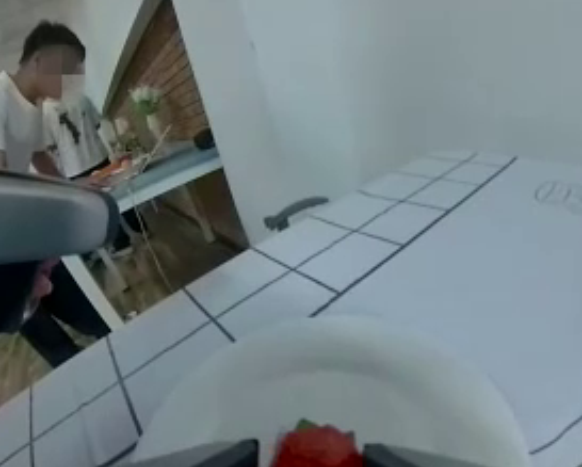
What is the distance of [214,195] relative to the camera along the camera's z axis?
1978 millimetres

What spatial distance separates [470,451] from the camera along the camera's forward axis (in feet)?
0.281

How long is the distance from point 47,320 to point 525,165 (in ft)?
5.319

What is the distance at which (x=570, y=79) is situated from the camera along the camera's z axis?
336 mm

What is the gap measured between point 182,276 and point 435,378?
205.1 centimetres

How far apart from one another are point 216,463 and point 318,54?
75.2 centimetres

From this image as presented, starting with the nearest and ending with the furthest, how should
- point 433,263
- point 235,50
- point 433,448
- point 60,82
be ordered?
point 433,448, point 433,263, point 235,50, point 60,82

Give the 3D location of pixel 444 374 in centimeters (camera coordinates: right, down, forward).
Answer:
(6.4, 5.8, 11.7)

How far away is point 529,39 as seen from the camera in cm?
36.0

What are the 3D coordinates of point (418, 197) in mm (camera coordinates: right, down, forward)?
(122, -37, 297)

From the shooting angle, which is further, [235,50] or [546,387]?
[235,50]

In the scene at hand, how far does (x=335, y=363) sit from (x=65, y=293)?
5.160ft

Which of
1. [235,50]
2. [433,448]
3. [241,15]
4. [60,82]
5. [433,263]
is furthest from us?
[60,82]

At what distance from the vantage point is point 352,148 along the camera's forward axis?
2.502 ft

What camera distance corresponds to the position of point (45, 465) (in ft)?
0.399

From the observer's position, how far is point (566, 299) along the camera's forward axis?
0.139 m

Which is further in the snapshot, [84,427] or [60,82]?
[60,82]

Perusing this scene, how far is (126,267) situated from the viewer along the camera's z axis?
2405mm

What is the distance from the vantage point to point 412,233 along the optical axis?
24.0 centimetres

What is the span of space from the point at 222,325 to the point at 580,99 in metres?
0.516

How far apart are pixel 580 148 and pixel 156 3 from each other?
161.3cm

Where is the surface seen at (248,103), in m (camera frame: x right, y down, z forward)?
(-0.097, -0.295, 0.718)

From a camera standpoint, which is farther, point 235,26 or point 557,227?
point 235,26
